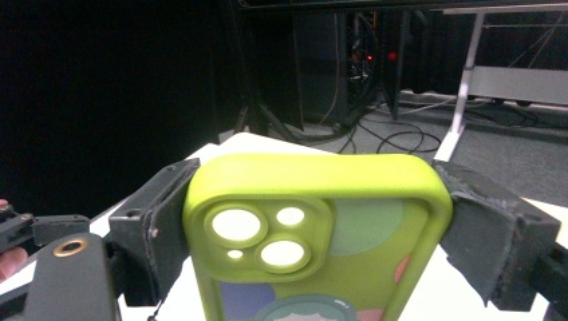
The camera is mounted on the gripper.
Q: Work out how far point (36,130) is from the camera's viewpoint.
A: The depth is 33.0in.
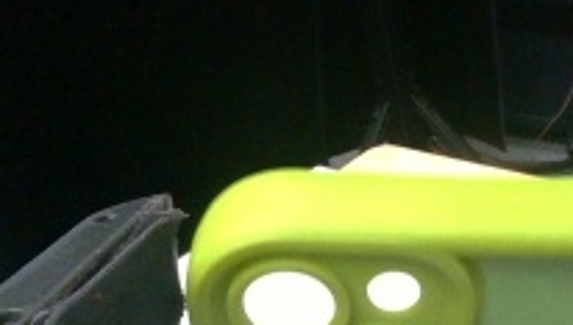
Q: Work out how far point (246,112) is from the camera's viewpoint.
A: The depth is 54.1in.
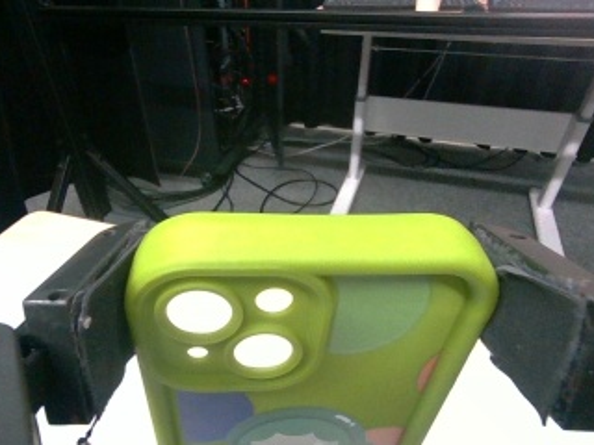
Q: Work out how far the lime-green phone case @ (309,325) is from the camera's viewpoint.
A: The depth is 3.1in.
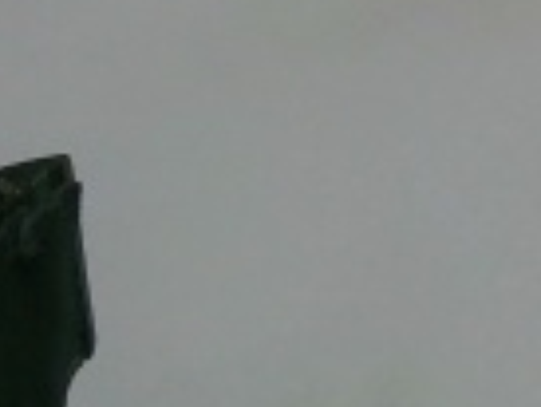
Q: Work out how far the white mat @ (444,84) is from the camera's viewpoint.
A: The depth is 11.1in.
